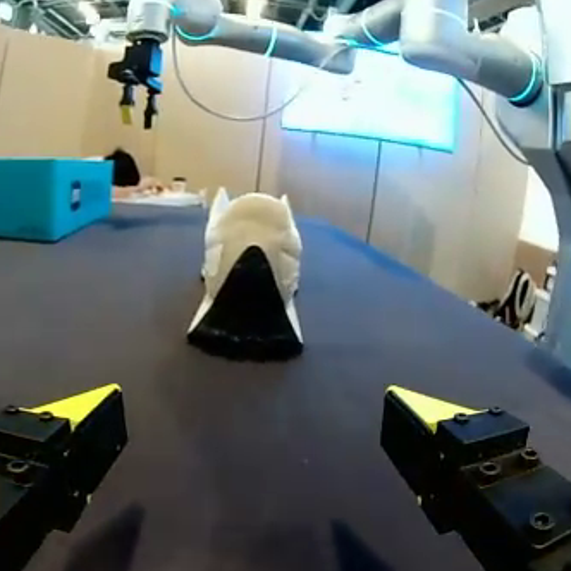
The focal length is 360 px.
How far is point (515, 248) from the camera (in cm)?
258.6
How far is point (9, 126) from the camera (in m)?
2.025
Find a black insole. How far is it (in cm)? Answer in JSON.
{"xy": [246, 324], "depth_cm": 26.8}
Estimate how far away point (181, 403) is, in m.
0.208
